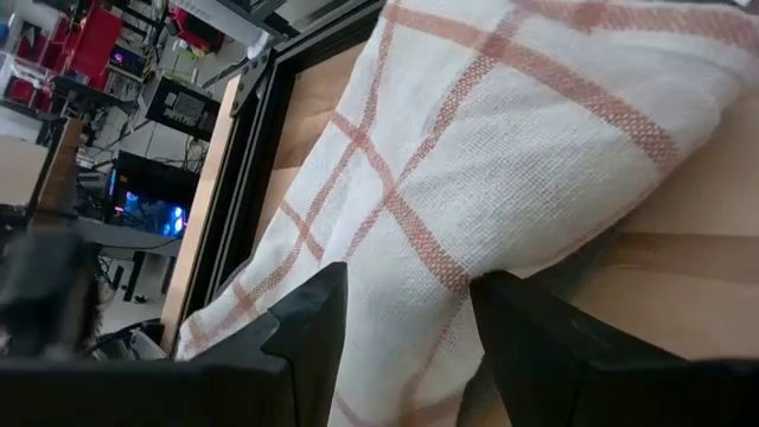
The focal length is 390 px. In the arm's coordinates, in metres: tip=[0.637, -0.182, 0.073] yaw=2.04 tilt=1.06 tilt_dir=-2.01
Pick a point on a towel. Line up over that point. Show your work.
Towel: at (498, 119)
Where the gripper would land: (425, 279)
Offset right in the picture ≈ 0.027 m
Offset up in the picture ≈ 0.044 m
Picture right, in the arm's axes = (cos(yaw), sin(yaw)) = (cos(2.04), sin(2.04)) = (-0.452, 0.892)
Picture up, in the arm's axes = (-sin(yaw), cos(yaw)) = (-0.892, -0.452)
Move = offset right × picture right + offset up × picture up = 0.027 × (-0.452, 0.892) + 0.044 × (-0.892, -0.452) = (-0.051, 0.004) m
Target = tip + move = (0.637, -0.182) + (-0.051, 0.004) = (0.586, -0.178) m
Length of the move = √((-0.051)² + 0.004²) = 0.051 m
Lined up to begin with (within 0.02 m)? 0.051 ≥ 0.02, so no
